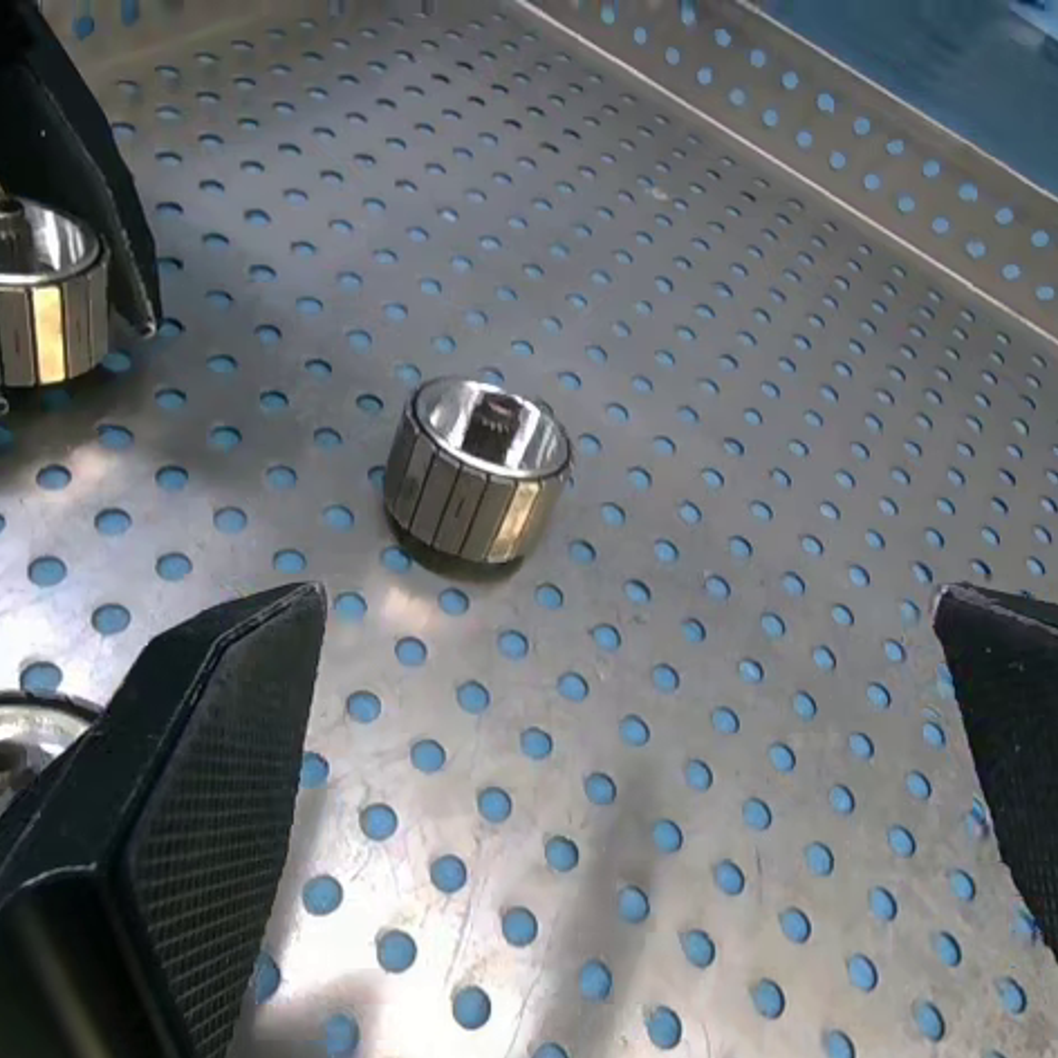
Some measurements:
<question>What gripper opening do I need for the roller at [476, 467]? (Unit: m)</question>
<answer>0.035 metres</answer>
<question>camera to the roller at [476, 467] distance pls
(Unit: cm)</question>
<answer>16.8 centimetres</answer>
